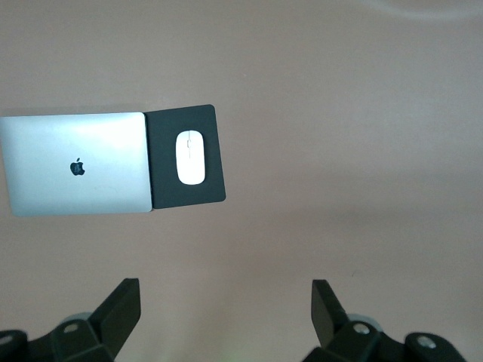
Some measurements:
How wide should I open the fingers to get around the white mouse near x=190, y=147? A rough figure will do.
about 0.06 m
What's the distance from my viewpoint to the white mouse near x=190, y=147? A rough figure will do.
about 0.61 m
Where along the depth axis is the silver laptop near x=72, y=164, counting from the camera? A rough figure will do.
about 0.61 m
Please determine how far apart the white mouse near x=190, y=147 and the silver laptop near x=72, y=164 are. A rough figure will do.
about 0.25 m
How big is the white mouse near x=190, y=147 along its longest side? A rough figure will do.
about 0.11 m
